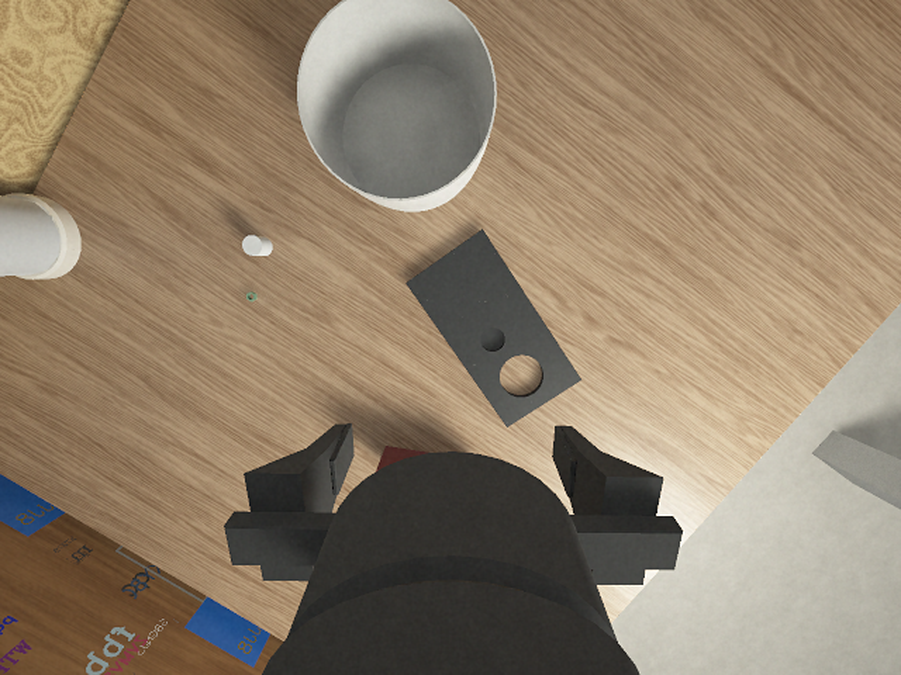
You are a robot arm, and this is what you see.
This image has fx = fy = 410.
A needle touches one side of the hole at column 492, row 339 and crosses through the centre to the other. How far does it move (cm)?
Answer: 2.7cm
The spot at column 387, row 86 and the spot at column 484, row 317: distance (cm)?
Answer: 25.9cm
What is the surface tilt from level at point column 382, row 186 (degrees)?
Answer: 0°
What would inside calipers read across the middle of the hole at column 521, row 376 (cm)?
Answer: 5.0cm
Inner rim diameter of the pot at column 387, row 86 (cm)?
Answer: 15.4cm
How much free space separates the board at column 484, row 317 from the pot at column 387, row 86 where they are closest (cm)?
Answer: 4.4cm
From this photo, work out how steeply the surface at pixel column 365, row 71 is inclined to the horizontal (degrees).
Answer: 84°
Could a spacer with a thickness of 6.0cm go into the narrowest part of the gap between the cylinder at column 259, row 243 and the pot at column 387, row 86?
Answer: Yep
